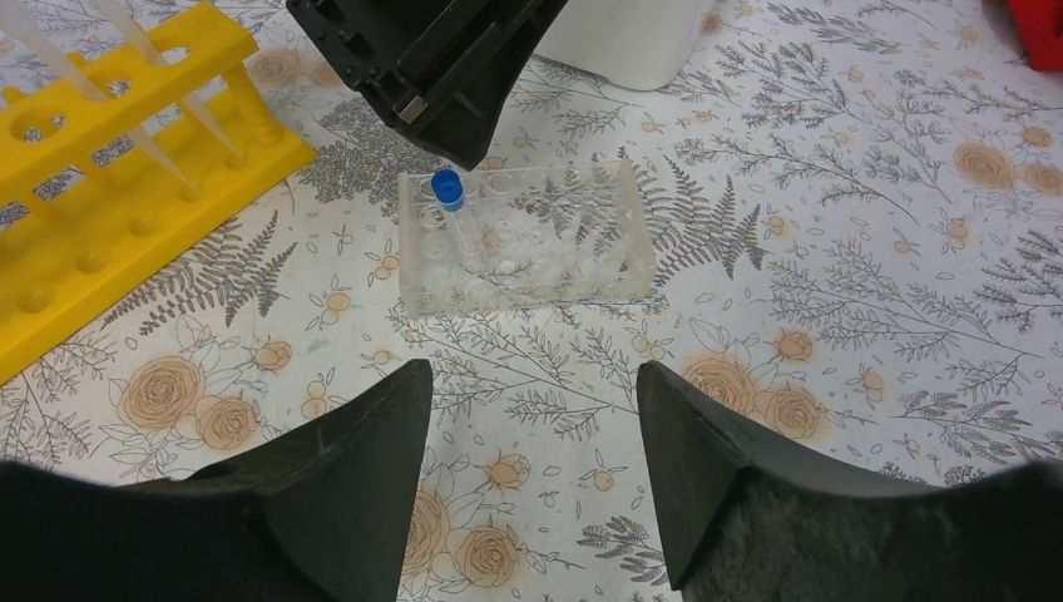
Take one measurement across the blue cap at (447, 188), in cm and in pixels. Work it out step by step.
Physical size ≈ 1.7 cm
Opposite edges: (442, 171), (454, 209)
Size in the image = √((454 - 442)² + (209 - 171)²) = 40 px
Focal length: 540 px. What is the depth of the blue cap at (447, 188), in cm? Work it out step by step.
Depth = focal length × physical size / size in the image = 540 × 1.7 / 40 = 22.9 cm
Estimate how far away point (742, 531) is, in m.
0.074
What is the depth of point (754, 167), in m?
0.358
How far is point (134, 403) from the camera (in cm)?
27.5
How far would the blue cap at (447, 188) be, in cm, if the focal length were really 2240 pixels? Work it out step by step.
Depth = focal length × physical size / size in the image = 2240 × 1.7 / 40 = 95.2 cm
